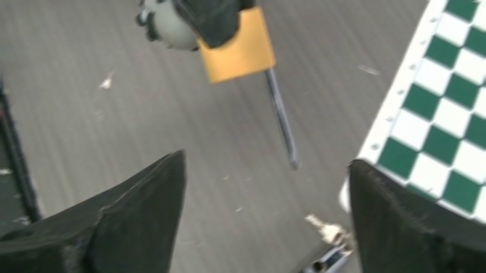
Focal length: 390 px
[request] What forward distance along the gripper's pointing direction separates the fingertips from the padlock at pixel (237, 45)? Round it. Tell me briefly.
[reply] About 5 centimeters.
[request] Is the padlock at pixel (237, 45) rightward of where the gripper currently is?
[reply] no
